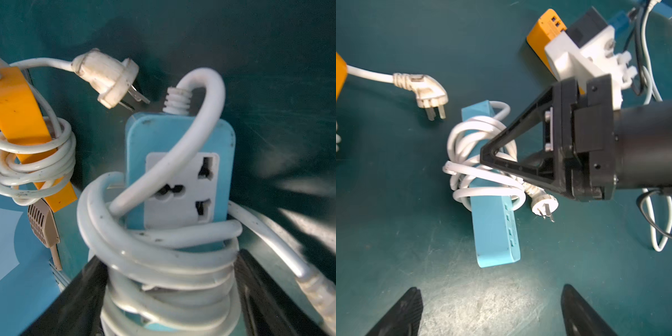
Prompt: How much distance separates the camera from the power strip near (x=495, y=232)? Reply in plain English.
Response: Its depth is about 149 mm.

Prompt: The spot at pixel (x=649, y=74) further away than the spot at pixel (x=577, y=171)?
Response: Yes

Prompt: Tell me if the spot at pixel (x=380, y=185) is farther away than the spot at pixel (x=440, y=160).
Response: No

